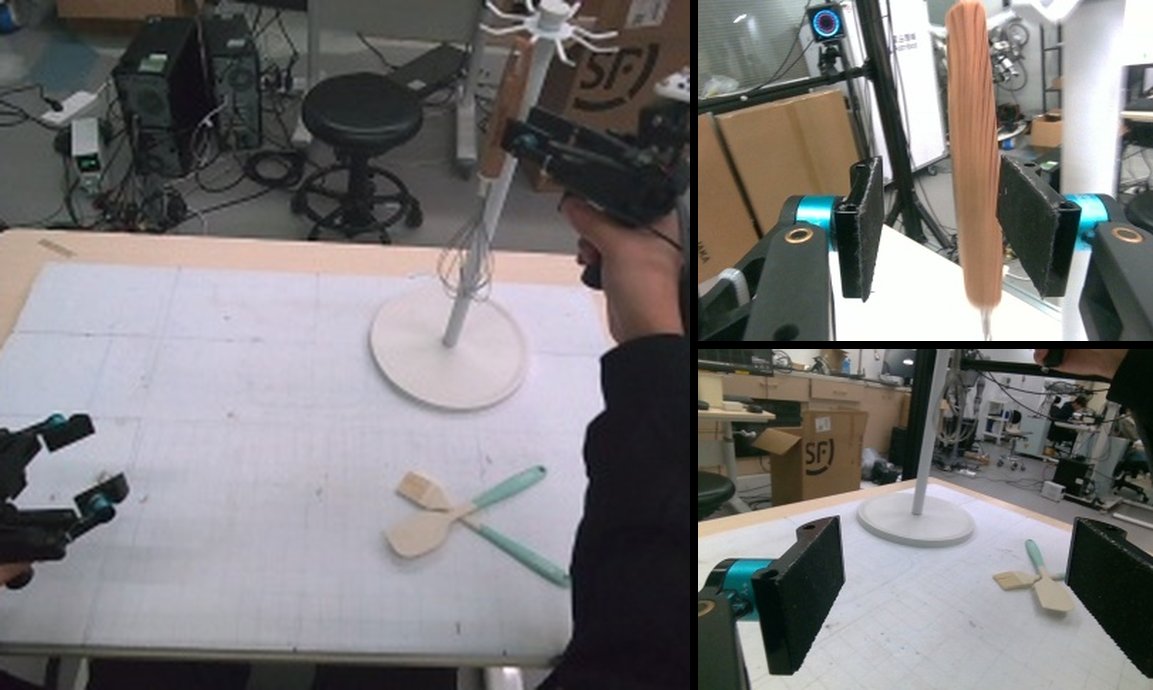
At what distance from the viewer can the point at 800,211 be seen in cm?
7.9

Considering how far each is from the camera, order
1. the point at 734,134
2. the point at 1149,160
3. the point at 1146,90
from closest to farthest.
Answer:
1. the point at 1146,90
2. the point at 734,134
3. the point at 1149,160

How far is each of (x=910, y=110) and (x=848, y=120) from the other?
0.54 m

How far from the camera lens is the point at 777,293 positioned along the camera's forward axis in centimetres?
5.4

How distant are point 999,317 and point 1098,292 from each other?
471 millimetres

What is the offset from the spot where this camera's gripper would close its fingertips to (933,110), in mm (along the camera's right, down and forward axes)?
(59, -508, 2458)

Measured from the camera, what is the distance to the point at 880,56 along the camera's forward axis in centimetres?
139.9

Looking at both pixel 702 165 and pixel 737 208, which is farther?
pixel 737 208

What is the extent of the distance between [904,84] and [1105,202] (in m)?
2.34

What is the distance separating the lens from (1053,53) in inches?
119.79

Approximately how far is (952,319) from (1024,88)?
3.24 metres

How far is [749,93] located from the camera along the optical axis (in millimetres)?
1113

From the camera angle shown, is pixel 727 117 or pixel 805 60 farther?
pixel 805 60

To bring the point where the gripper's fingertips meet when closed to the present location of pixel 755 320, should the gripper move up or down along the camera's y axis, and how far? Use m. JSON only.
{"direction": "down", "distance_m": 0.018}

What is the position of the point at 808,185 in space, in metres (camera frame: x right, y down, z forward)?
(-0.762, 0.097, 1.966)

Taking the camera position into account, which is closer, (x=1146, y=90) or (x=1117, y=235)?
(x=1117, y=235)

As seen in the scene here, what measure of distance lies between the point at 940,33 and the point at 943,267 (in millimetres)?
2533

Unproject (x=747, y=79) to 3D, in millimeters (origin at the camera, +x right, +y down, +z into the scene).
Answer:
(-1493, -756, 2495)

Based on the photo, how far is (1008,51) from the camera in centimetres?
300.7

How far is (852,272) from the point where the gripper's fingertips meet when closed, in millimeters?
45

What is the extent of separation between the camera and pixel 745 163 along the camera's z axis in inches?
67.23

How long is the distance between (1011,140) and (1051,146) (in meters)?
0.51

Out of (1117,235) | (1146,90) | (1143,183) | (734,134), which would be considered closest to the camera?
(1117,235)

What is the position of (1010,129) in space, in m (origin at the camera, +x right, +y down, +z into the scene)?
(0.824, -0.398, 3.067)

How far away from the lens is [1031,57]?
3.18m

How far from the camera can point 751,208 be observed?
1.82 metres

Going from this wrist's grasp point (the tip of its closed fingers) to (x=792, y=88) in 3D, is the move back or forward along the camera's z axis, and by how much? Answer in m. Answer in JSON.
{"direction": "forward", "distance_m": 1.100}
